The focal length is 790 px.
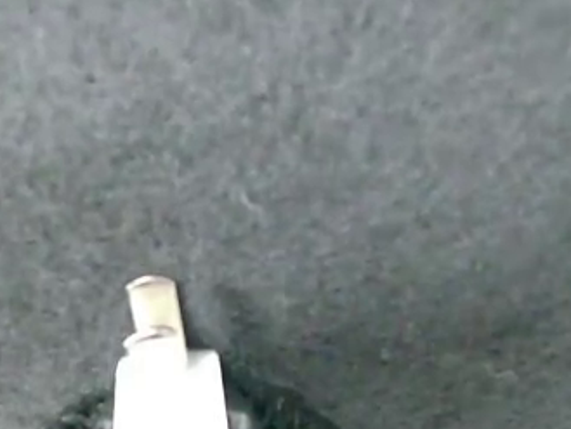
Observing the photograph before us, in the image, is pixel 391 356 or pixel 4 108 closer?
pixel 4 108

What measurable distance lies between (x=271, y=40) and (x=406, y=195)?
1.26 inches

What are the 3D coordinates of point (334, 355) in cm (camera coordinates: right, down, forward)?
(0.9, 2.5, 13.7)

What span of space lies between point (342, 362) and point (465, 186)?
3.8 cm

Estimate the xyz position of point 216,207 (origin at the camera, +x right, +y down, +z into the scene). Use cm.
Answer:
(-1.1, -0.1, 12.3)

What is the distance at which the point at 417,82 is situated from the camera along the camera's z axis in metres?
0.115

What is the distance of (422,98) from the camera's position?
0.117m

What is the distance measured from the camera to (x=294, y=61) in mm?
113

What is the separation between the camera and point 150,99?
0.115 meters

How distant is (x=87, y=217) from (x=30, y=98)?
2.0 centimetres

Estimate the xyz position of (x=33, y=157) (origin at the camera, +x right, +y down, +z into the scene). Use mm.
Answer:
(-37, -9, 117)

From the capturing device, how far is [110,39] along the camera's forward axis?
110 millimetres

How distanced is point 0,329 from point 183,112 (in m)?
0.049

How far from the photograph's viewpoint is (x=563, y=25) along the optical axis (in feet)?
0.366

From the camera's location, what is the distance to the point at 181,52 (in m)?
0.112

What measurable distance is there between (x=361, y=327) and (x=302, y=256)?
17 millimetres

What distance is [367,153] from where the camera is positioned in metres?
0.121

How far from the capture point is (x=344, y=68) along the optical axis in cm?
11.4

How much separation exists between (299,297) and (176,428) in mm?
32
